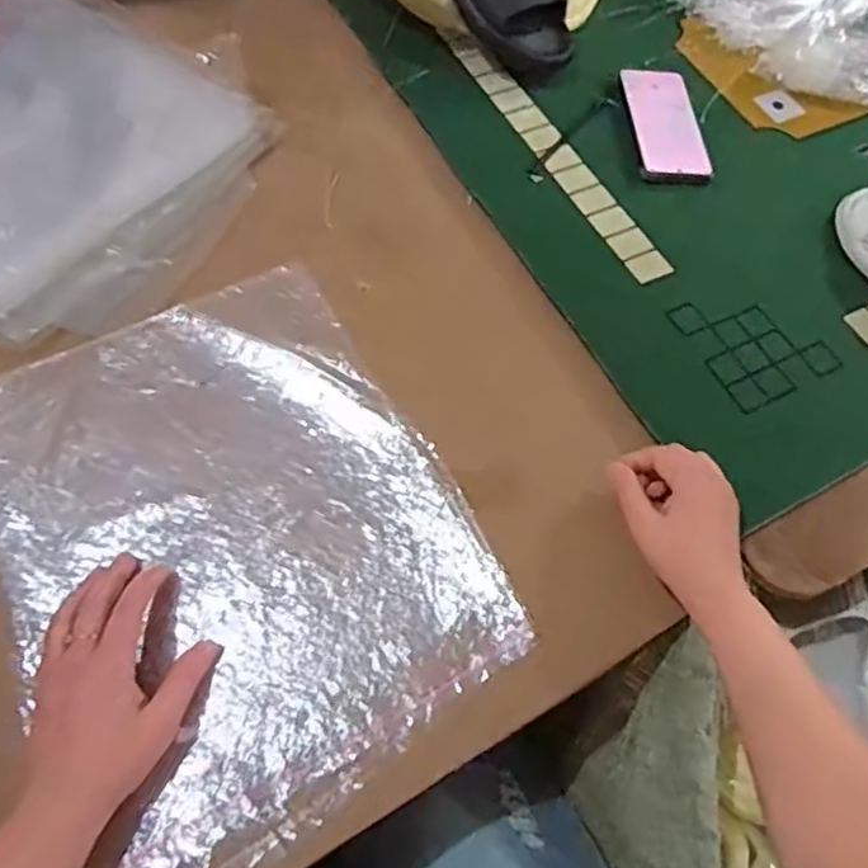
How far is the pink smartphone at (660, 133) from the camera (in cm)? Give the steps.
Edges: (653, 70), (680, 182)
Physical size across the line of sight ≈ 11.9 cm
Size in the image = √((680 - 653)² + (182 - 70)²) = 115 px
Focal length ≈ 760 px
Depth = focal length · physical size / size in the image = 760 · 11.9 / 115 = 78.6 cm
